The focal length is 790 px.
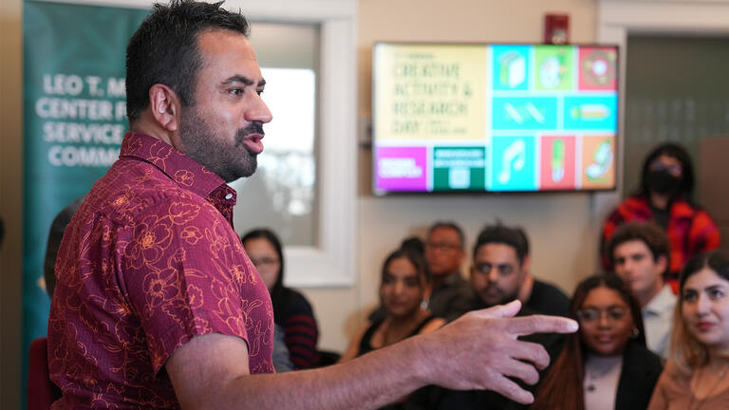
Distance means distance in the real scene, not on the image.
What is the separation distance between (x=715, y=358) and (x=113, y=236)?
6.42ft

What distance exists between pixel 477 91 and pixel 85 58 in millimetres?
1941

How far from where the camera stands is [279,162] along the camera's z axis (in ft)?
13.9

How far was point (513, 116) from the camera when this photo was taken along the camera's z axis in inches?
164

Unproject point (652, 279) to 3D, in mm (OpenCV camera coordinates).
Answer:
(1239, 321, 3420)

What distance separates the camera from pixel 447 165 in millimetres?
4145

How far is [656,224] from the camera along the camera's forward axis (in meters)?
3.87

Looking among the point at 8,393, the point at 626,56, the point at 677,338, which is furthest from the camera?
the point at 626,56

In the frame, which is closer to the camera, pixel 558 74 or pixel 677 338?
pixel 677 338

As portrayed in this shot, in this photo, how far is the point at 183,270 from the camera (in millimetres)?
974

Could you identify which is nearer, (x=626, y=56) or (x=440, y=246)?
(x=440, y=246)

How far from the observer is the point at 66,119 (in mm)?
3688

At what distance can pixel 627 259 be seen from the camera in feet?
11.3

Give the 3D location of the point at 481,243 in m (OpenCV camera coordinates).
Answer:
(0.52, 0.17, 3.52)

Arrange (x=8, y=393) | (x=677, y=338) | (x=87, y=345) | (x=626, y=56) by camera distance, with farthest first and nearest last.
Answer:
(x=626, y=56) > (x=8, y=393) > (x=677, y=338) > (x=87, y=345)

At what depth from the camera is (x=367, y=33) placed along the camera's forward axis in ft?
13.8

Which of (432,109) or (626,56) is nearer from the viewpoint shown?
(432,109)

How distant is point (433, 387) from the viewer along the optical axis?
2867 millimetres

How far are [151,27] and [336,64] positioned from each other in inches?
117

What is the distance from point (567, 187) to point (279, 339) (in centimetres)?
191

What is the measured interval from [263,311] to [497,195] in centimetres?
331

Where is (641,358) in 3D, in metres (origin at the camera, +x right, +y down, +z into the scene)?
(0.91, 0.50, 2.62)

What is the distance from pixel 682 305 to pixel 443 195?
1847 mm
